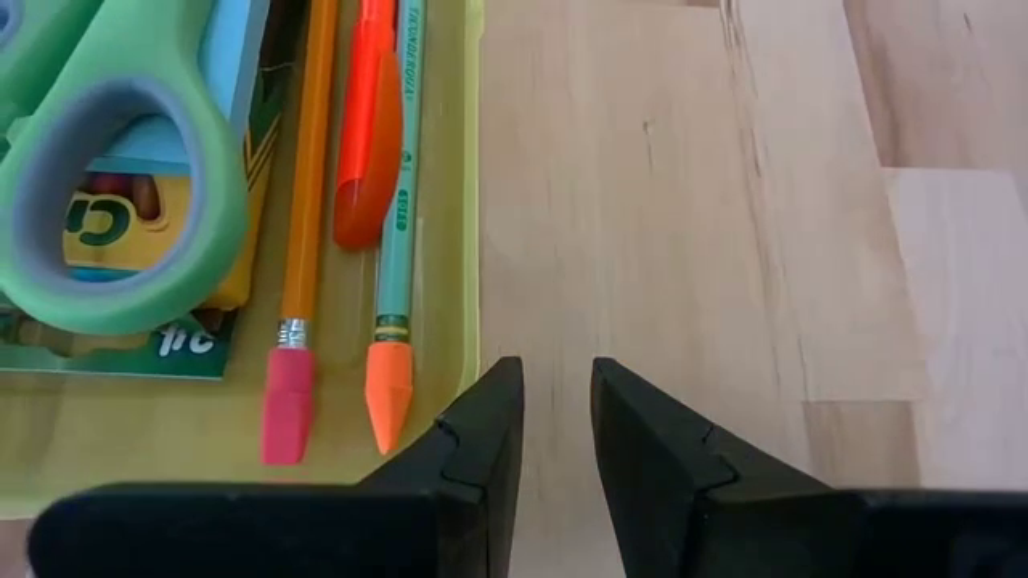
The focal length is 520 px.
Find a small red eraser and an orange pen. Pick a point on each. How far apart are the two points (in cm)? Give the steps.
Small red eraser: pixel (291, 362), depth ≈ 10.9 cm
Orange pen: pixel (373, 121), depth ≈ 11.8 cm
Difference across the image ≈ 5.5 cm
Depth difference = 11.8 − 10.9 = 0.9 cm
Total distance = √(difference across the image² + depth difference²) = √(5.5² + 0.9²) = 5.6 cm
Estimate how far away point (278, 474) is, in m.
0.12
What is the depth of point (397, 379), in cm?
10.9
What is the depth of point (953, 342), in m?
0.14
